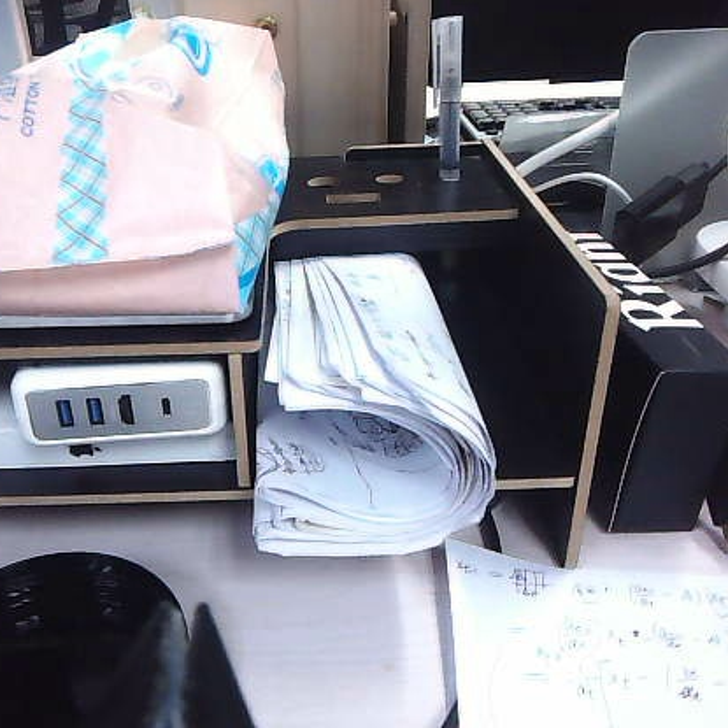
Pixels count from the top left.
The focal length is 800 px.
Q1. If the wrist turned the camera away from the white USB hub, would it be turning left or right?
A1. Right

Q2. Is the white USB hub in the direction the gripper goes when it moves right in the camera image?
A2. No

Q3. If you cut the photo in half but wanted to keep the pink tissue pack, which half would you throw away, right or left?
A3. Right

